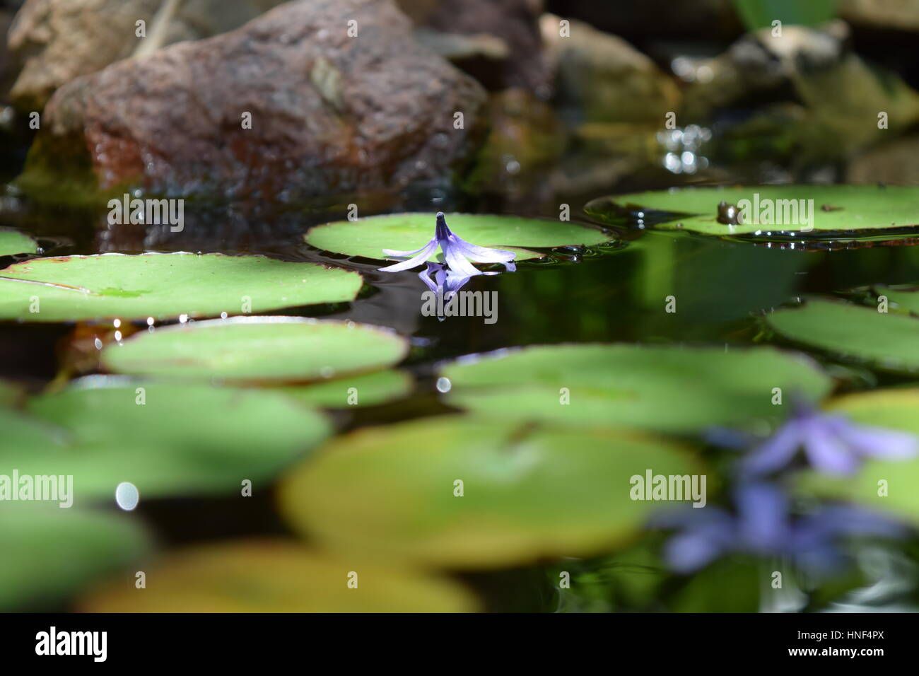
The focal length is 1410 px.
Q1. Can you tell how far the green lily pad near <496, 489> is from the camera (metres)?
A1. That's 0.281 metres.

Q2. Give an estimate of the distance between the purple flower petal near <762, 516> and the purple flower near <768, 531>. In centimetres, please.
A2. Best guess: 0.5 centimetres.

